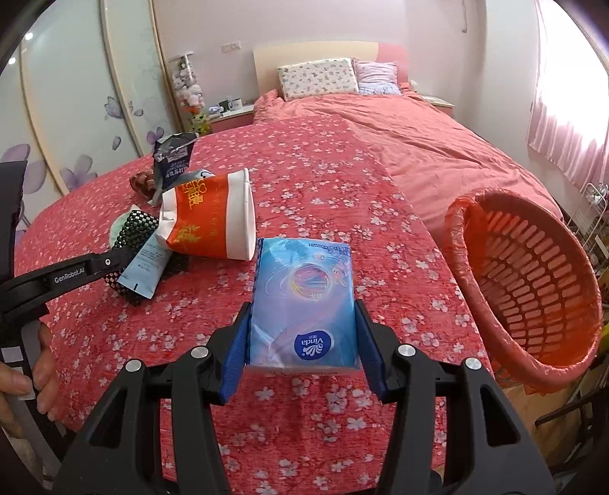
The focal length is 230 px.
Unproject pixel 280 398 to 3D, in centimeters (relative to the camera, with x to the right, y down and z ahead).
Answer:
(-1.4, 8.7, 11.5)

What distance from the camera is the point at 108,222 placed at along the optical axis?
270 mm

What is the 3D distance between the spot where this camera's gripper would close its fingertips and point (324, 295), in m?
0.026

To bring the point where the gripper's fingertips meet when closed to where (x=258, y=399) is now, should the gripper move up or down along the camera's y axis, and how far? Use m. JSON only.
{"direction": "down", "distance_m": 0.052}

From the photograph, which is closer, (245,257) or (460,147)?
(245,257)

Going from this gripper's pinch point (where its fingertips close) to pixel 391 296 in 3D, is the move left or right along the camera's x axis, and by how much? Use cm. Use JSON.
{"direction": "right", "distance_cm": 6.0}

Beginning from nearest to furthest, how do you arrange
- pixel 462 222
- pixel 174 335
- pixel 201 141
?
pixel 174 335
pixel 462 222
pixel 201 141

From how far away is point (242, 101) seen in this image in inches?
73.73

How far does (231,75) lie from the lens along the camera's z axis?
1.678 m

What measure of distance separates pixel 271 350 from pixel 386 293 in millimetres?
97

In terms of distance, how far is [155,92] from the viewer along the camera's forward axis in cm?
138.9

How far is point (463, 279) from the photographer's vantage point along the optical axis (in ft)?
0.540

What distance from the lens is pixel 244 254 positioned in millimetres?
176

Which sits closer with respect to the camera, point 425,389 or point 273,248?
point 425,389

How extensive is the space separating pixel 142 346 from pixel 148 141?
188.8 centimetres

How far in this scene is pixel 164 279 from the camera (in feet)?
0.603

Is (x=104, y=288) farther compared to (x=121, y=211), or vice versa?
(x=121, y=211)

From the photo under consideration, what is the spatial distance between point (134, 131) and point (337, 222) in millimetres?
1766

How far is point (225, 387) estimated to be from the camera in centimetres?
6.3

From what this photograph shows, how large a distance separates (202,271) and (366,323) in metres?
0.148

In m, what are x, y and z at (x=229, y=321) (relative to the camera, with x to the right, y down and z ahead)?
(-0.052, 0.051, 0.153)

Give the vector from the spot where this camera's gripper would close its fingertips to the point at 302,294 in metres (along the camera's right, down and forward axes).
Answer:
(-0.002, -0.015, -0.021)

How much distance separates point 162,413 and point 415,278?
0.671ft

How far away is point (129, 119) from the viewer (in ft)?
3.635

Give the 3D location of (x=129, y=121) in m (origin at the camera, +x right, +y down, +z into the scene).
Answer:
(-1.221, -0.884, 1.118)

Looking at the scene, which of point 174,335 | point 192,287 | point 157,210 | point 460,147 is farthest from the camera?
point 460,147

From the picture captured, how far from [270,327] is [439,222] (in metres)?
0.607
